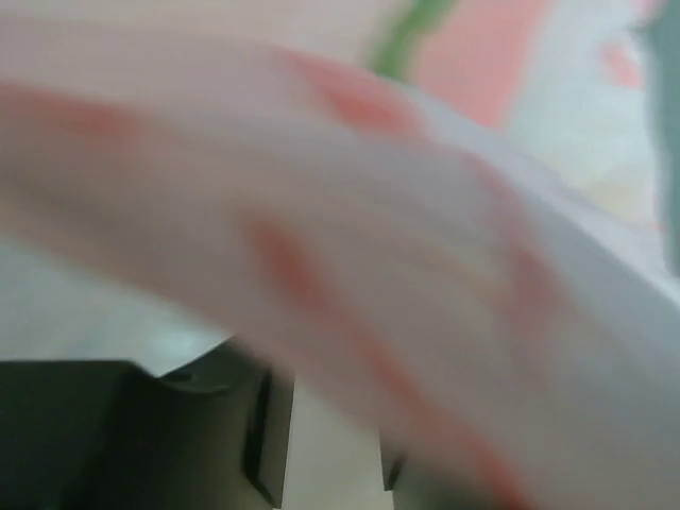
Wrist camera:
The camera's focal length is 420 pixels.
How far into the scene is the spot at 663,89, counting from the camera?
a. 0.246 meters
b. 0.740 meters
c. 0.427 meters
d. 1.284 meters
a
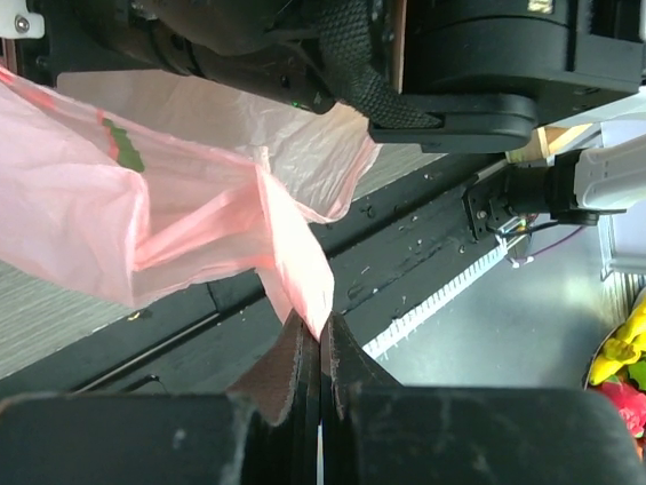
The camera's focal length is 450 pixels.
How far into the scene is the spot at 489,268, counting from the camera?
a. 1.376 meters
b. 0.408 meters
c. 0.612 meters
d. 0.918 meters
c
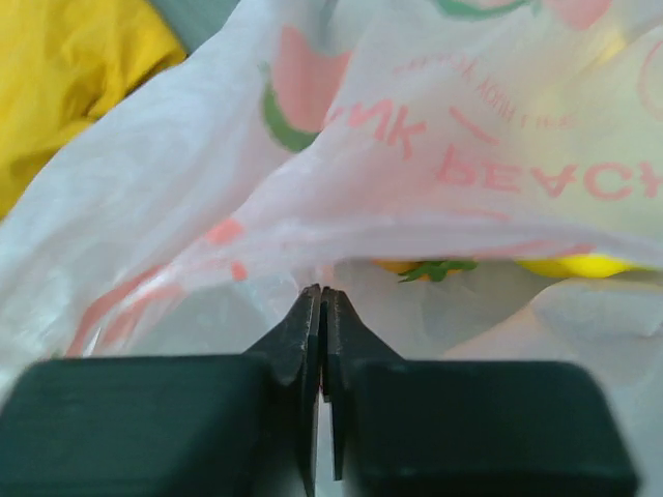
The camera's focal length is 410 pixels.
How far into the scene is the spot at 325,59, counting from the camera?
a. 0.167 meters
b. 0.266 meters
b
